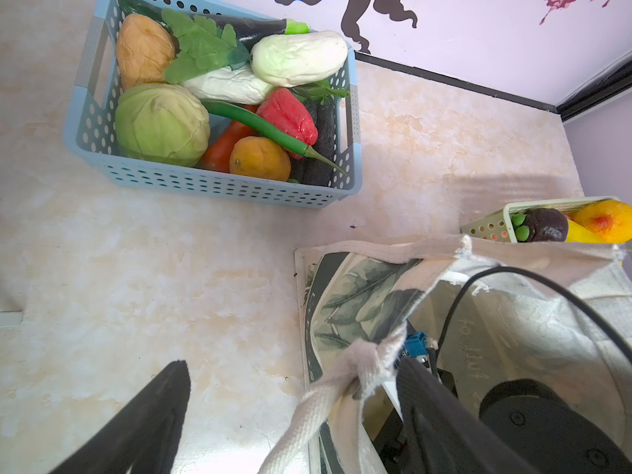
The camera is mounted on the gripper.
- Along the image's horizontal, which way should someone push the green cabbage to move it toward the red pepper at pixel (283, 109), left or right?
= right
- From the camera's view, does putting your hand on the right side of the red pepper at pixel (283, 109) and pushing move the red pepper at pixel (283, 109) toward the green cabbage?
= yes
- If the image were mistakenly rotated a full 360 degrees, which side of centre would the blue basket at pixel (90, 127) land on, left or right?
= left
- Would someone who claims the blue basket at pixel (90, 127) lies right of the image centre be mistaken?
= yes
